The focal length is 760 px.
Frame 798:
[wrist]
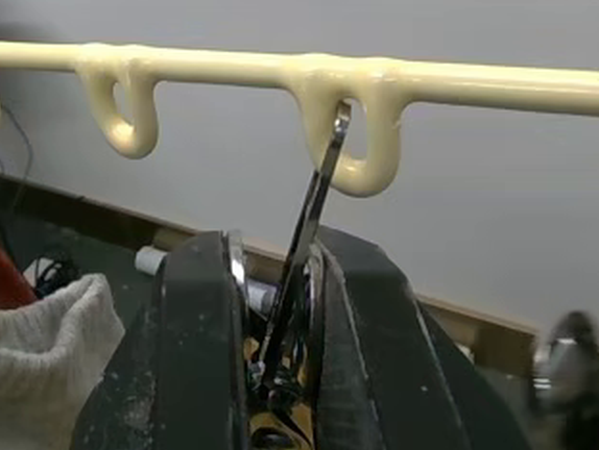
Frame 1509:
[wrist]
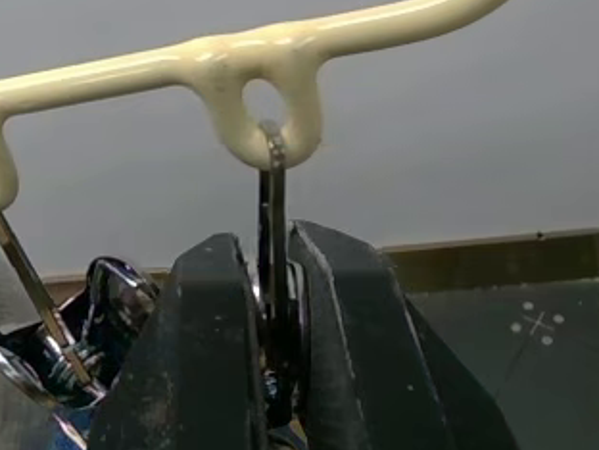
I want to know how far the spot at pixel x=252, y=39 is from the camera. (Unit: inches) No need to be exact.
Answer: 4 in
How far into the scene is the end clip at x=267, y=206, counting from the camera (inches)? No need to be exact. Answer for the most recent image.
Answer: 4 in
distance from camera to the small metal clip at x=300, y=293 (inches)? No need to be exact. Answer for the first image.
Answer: 4 in
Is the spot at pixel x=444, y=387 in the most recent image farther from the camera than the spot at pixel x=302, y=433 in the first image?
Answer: nope
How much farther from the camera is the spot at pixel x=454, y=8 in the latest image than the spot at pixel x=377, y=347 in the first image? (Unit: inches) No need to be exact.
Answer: 1 in
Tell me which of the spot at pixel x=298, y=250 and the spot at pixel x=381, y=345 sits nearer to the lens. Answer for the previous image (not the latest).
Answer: the spot at pixel x=381, y=345
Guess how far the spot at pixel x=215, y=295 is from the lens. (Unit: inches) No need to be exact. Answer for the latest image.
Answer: 3 in
